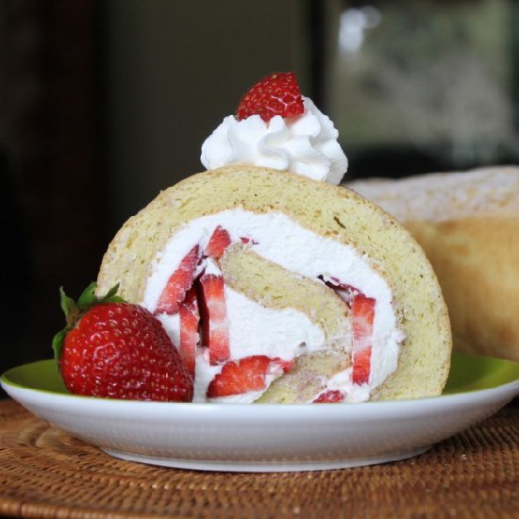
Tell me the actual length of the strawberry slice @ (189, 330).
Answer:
~24 mm
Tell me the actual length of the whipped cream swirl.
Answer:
~37 mm
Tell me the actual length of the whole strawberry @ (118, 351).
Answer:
~39 mm
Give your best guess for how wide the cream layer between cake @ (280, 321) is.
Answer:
~69 mm
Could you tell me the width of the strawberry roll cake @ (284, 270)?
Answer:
~88 mm
